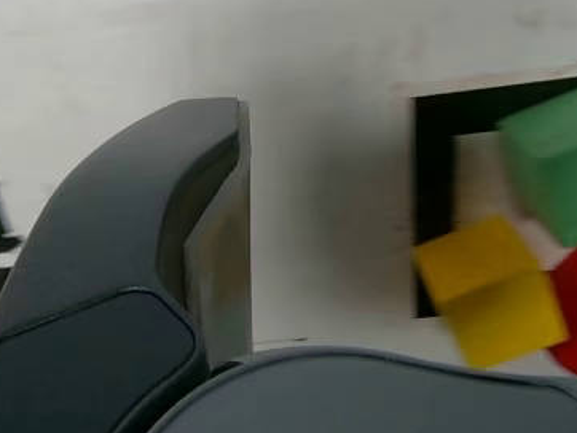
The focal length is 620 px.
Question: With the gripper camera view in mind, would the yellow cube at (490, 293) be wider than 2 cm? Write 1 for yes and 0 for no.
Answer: 1

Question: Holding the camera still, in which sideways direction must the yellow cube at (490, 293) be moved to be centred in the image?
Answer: left

